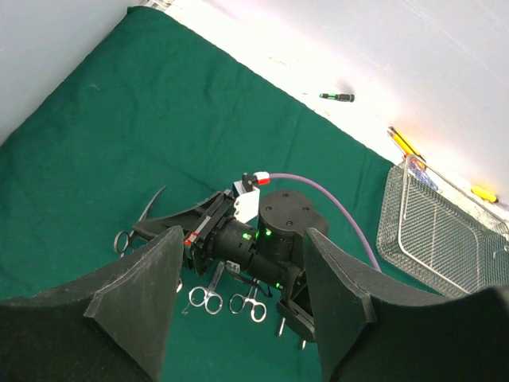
### How far off is the scissors @ (126, 246) from the hand's fingertips in cm?
34

